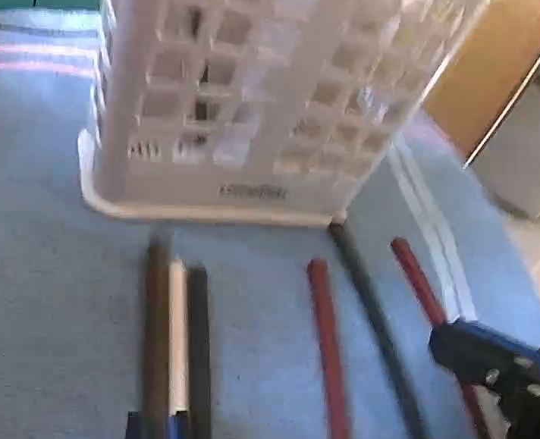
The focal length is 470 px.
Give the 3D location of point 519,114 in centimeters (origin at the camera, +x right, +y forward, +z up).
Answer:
(84.2, 137.0, 37.9)

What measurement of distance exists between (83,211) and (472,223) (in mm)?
246

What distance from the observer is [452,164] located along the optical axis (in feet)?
1.14

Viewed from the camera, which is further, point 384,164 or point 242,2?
point 384,164

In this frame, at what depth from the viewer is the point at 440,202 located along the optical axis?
29.7cm

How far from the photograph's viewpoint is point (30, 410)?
4.57 inches

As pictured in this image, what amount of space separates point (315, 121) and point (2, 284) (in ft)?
0.45

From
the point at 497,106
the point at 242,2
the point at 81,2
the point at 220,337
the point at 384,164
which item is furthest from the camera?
the point at 81,2

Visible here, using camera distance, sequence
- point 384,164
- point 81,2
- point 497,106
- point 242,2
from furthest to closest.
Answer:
point 81,2, point 497,106, point 384,164, point 242,2

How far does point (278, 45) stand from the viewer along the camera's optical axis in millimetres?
158

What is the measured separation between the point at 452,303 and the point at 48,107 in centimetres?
23.5

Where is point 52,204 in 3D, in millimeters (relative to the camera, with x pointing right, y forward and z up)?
(-88, 177, 8)

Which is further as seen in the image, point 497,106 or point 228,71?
point 497,106

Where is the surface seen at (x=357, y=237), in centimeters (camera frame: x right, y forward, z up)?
(4.6, 24.4, -0.8)

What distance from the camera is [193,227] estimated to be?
0.20m

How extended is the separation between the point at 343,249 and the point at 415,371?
7.0cm

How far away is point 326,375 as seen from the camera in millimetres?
172

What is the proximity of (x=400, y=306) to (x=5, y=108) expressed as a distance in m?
0.21

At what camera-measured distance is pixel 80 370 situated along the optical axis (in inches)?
5.26

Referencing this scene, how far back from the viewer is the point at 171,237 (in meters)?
0.19

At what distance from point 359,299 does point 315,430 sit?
0.07 metres

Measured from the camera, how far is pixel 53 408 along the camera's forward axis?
0.12m

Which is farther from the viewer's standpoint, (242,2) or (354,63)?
(354,63)
